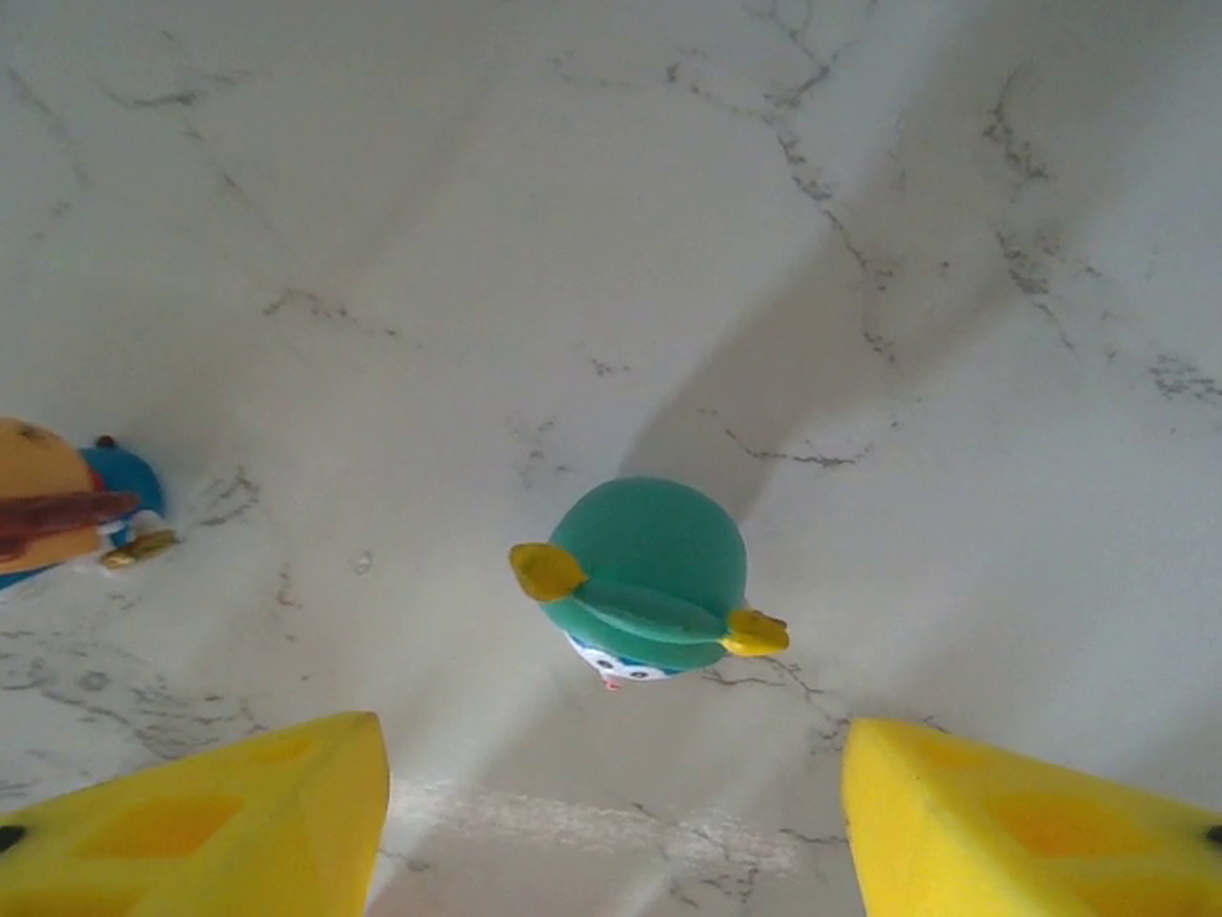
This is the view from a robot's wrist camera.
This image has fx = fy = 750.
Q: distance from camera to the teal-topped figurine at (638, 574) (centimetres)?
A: 9.8 cm
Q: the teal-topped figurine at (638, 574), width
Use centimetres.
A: 2.9 cm
